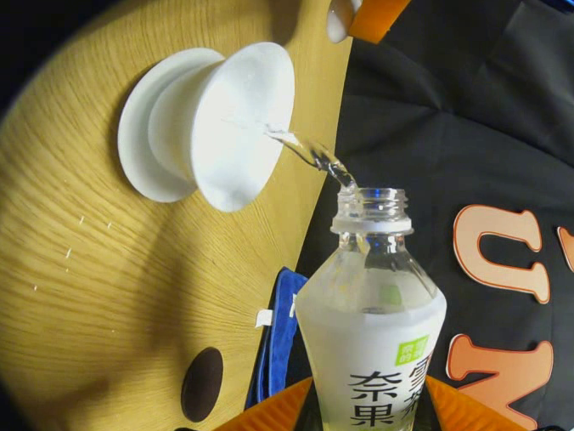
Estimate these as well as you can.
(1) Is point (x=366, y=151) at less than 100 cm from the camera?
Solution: yes
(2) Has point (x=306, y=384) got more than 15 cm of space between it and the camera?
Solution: no
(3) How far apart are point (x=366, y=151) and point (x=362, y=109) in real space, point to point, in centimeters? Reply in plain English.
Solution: The distance is about 15.5 cm.
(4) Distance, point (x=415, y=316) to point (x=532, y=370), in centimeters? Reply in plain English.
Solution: I'd say 65.6 cm.
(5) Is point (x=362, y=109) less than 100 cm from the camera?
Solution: yes
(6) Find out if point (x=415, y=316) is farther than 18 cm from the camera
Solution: no
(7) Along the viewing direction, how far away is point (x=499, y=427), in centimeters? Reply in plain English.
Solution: Somewhere near 4.5 cm.
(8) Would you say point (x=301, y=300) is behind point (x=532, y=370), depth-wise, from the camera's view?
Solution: no
